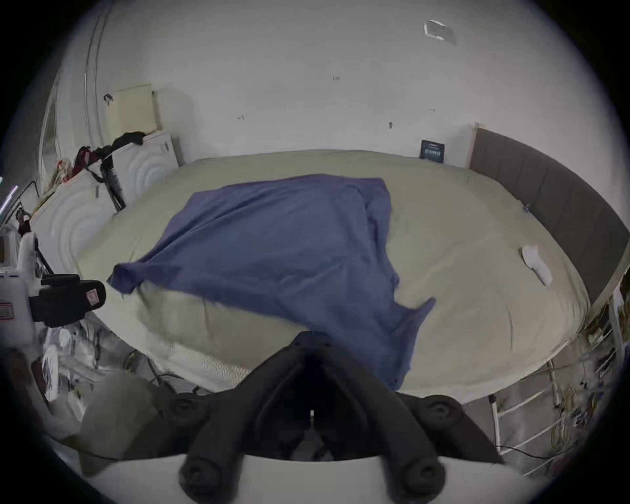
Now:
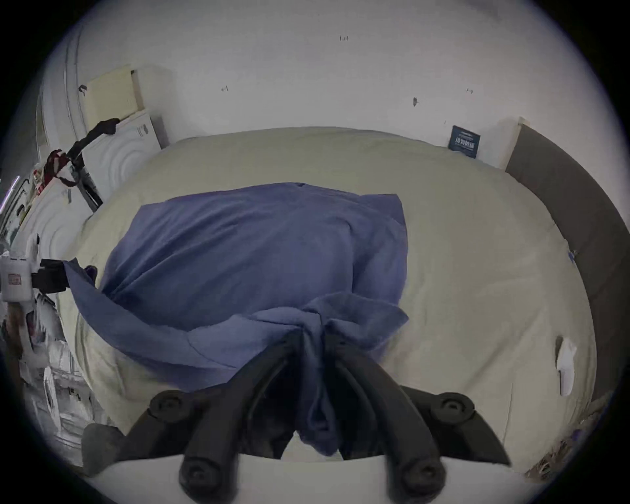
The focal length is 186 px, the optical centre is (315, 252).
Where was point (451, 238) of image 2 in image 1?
[415, 196]
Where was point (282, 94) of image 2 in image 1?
[288, 123]
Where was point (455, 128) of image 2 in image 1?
[423, 142]
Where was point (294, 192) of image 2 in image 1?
[320, 177]
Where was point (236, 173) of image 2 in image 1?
[271, 173]
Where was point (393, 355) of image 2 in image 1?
[393, 234]
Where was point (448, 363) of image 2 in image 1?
[427, 239]
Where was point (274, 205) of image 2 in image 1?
[310, 183]
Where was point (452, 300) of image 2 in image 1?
[420, 217]
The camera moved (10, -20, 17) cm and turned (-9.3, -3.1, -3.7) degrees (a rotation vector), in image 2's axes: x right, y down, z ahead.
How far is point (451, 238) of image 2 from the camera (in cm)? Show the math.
In image 1: (415, 196)
Lens distortion: too large to triangulate
Depth by eye: about 27.9 cm
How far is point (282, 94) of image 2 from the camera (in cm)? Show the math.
In image 1: (288, 123)
Lens distortion: too large to triangulate
Depth by eye: about 70.1 cm
